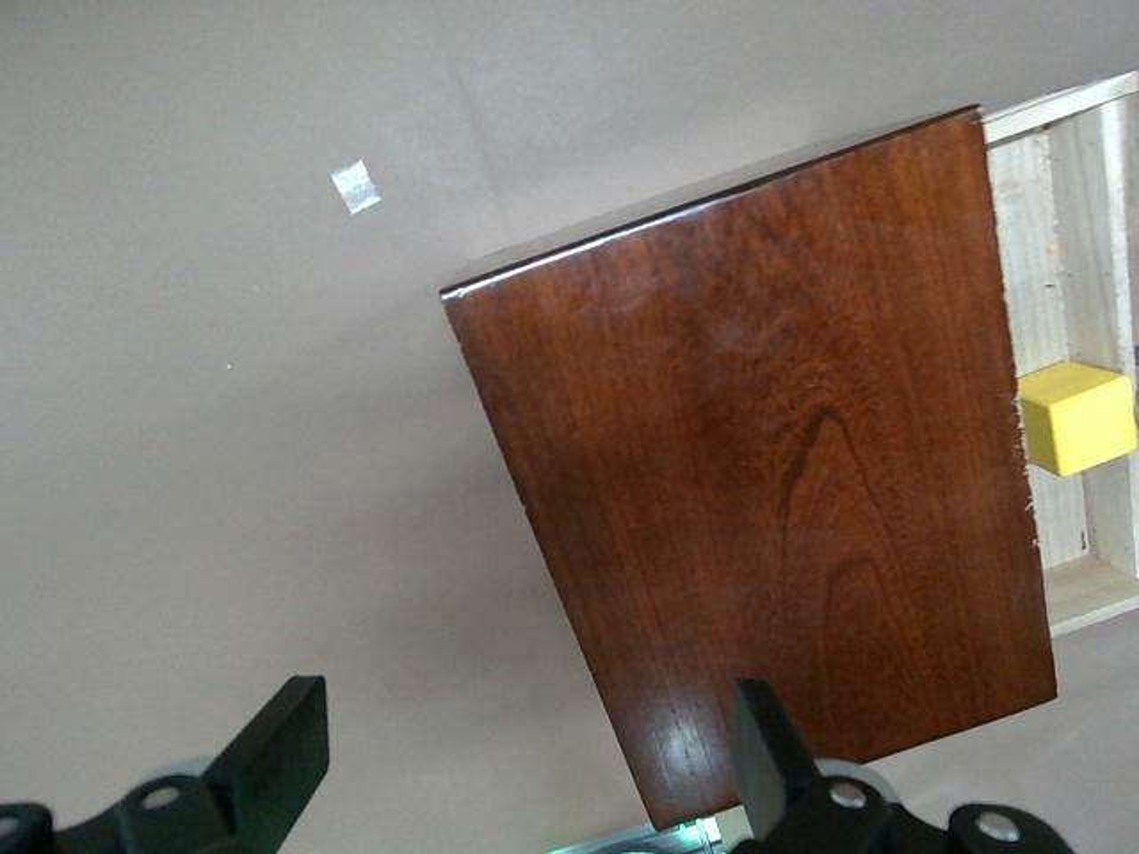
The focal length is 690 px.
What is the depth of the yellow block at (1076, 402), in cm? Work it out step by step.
Real span ~ 6.5 cm
Edges: (1072, 363), (1085, 468)
Span in pixels = sqrt((1085 - 1072)**2 + (468 - 363)**2) = 106 px
Depth = focal length * real span / span in pixels = 690 * 6.5 / 106 = 42.3 cm
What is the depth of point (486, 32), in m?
0.462
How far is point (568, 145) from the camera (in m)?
0.487
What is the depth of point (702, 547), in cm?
35.6
